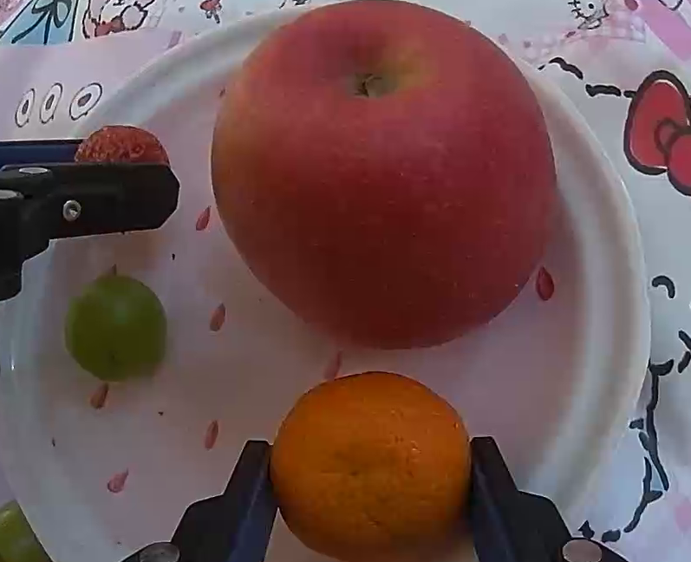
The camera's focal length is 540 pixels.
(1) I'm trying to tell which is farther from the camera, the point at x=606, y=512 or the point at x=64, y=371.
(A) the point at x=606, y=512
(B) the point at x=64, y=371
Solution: (B) the point at x=64, y=371
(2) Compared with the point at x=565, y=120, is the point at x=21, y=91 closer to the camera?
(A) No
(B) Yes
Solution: (A) No
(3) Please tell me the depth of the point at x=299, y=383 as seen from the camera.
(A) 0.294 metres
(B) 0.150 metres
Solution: (B) 0.150 metres
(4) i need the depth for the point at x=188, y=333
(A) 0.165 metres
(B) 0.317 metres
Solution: (A) 0.165 metres
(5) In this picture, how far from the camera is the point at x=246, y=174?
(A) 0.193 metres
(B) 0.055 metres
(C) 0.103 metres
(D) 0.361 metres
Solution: (C) 0.103 metres
